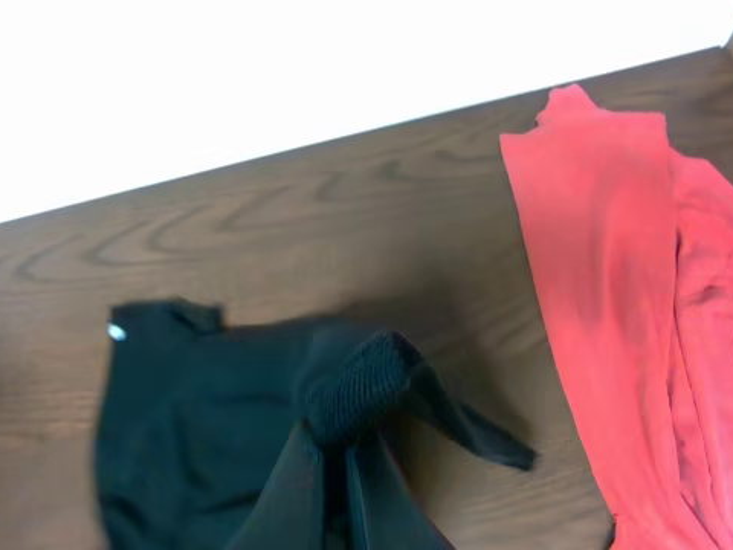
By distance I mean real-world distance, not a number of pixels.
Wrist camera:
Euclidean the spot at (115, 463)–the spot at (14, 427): 15.5 cm.
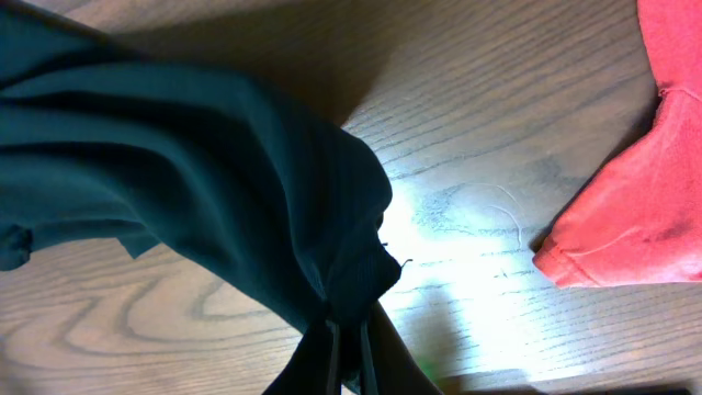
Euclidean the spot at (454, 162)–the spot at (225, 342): 26.9 cm.
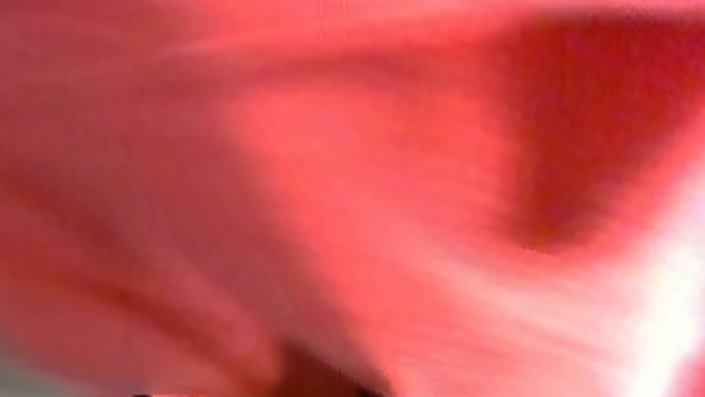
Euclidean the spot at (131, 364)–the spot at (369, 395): 3.2 cm.
